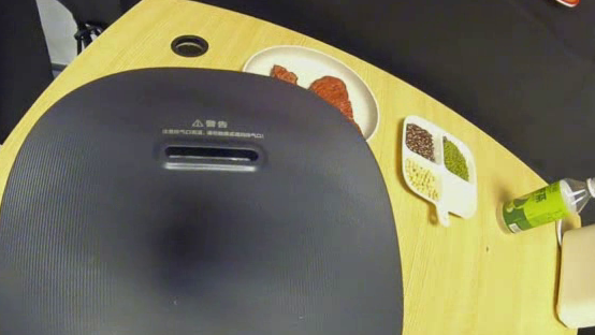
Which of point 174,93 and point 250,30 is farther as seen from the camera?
point 250,30

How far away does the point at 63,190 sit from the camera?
13.4cm

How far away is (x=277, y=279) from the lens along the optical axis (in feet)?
0.489

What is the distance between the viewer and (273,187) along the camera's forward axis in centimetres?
17.1

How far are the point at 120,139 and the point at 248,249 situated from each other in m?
0.090

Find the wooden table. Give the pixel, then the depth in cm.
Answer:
[478,322], 41.8 cm

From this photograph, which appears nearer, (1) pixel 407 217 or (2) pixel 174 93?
(2) pixel 174 93

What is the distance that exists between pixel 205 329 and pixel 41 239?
0.089 meters

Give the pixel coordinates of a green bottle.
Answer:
[542, 204]

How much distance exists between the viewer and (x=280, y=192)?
17.1cm

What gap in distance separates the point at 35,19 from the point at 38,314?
1029 mm

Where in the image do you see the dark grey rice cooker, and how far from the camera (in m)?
[193,258], 0.140 m

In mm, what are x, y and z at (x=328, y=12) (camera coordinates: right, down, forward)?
(72, -328, 579)

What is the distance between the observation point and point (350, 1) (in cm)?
54.1

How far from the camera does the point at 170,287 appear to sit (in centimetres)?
13.1

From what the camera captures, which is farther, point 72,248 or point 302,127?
point 302,127

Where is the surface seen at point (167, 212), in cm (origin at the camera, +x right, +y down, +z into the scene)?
(-5.9, 2.2, 14.6)

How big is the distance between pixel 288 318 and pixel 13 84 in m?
1.090

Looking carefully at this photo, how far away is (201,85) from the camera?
189 millimetres

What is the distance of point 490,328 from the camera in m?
0.422
